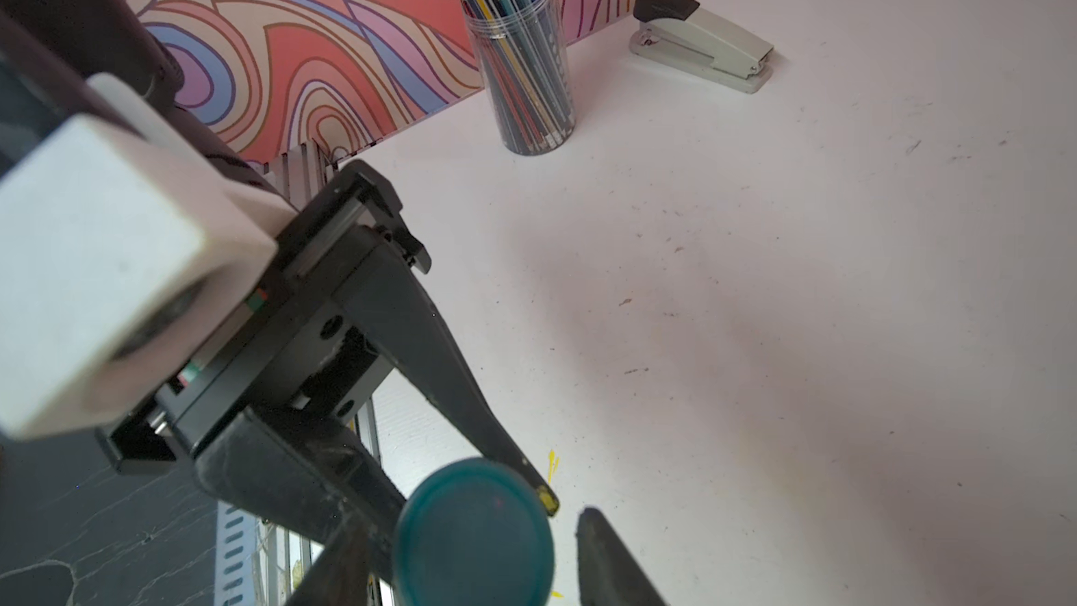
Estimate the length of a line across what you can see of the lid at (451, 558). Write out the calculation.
Real size ≈ 3.3 cm
Opposite edges: (393, 558), (554, 558)
Size in pixels = 554 - 393 = 161 px
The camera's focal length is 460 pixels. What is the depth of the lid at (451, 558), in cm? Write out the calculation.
Distance from the camera = focal length · real size / size in pixels = 460 · 3.3 / 161 = 9.4 cm
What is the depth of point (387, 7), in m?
0.555
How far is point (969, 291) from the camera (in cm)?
31.0
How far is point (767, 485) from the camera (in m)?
0.293
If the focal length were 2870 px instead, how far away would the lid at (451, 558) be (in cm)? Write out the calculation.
Distance from the camera = focal length · real size / size in pixels = 2870 · 3.3 / 161 = 58.8 cm
